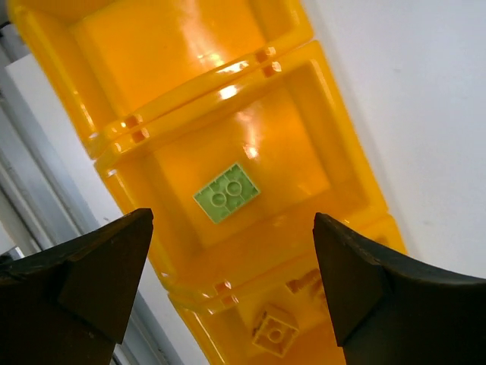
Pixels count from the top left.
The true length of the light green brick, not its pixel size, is 0.04 meters.
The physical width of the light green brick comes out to 0.03 meters.
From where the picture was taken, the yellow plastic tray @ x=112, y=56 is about 0.24 meters away.
